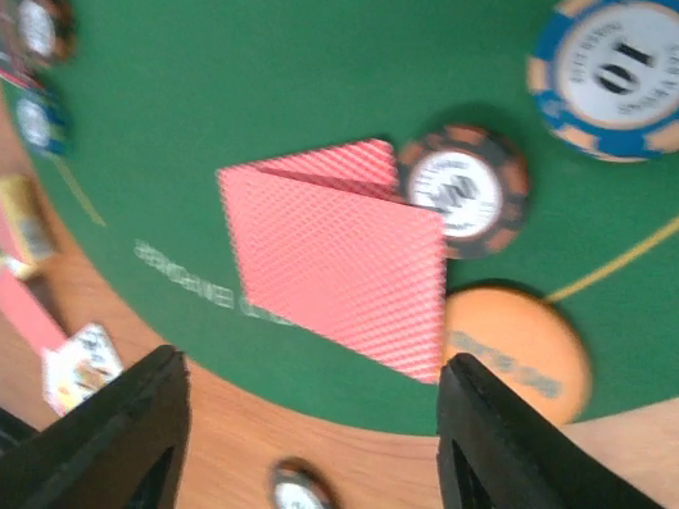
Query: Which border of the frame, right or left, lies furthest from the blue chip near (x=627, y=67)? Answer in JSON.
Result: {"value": "left"}
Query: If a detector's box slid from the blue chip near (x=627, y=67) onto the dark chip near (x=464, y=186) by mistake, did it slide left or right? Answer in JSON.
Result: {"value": "left"}
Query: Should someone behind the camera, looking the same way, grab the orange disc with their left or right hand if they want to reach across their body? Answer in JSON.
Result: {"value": "left"}
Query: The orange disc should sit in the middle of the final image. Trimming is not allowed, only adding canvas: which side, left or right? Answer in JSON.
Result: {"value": "right"}
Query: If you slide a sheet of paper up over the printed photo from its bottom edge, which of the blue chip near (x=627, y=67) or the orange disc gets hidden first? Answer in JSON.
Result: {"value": "the orange disc"}
